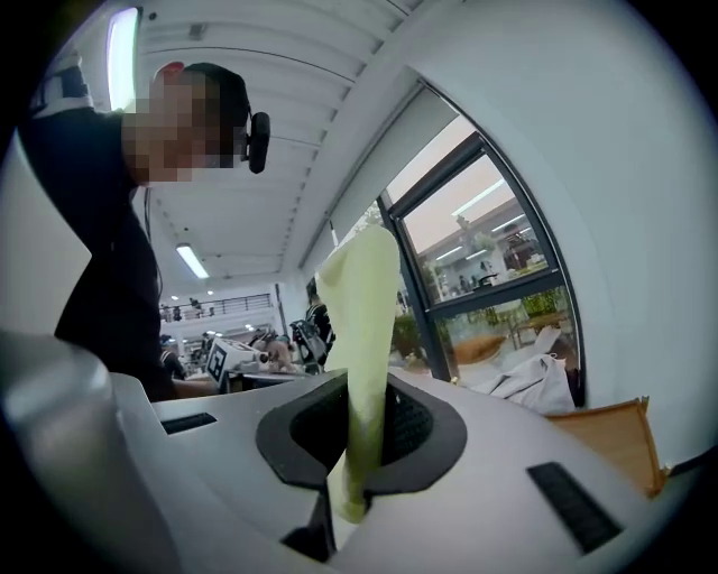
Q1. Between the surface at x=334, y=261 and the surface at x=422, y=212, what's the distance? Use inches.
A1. 47.3 in

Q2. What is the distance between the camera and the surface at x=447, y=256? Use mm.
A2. 1032 mm

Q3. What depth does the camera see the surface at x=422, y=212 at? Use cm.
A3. 111.9 cm

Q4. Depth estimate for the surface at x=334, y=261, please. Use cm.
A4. 12.0 cm

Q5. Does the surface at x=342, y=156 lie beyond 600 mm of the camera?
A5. Yes

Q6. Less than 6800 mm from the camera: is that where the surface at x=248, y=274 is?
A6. Yes

